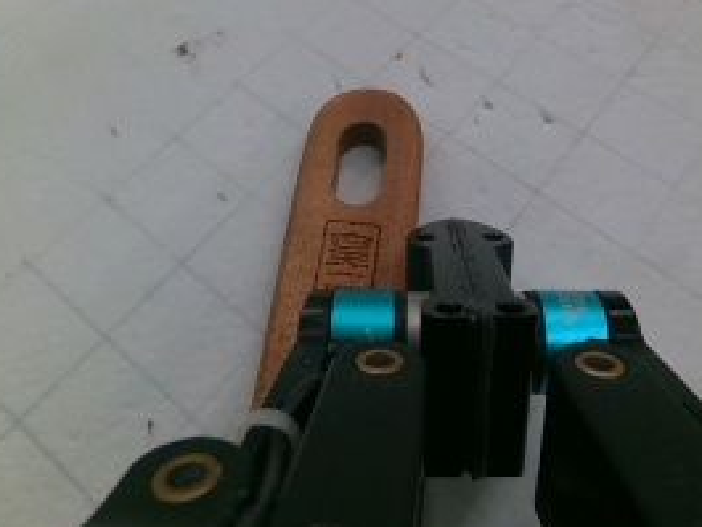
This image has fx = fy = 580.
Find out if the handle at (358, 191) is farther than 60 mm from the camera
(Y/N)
Y
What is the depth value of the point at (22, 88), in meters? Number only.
0.141
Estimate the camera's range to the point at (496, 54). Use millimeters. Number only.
138
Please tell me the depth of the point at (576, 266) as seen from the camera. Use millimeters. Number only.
114
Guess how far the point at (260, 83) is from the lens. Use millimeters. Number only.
138
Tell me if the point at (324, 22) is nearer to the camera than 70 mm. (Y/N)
N
